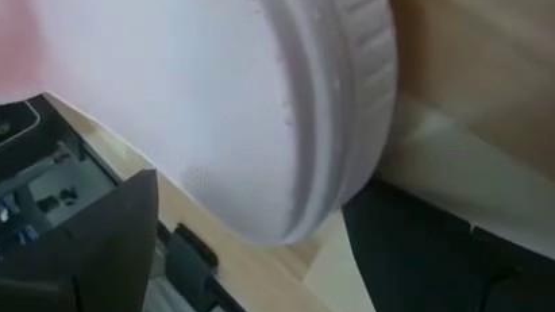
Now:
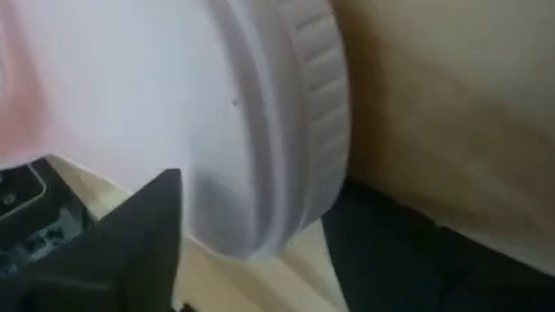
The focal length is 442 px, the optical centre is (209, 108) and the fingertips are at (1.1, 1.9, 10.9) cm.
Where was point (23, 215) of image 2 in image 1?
[18, 145]
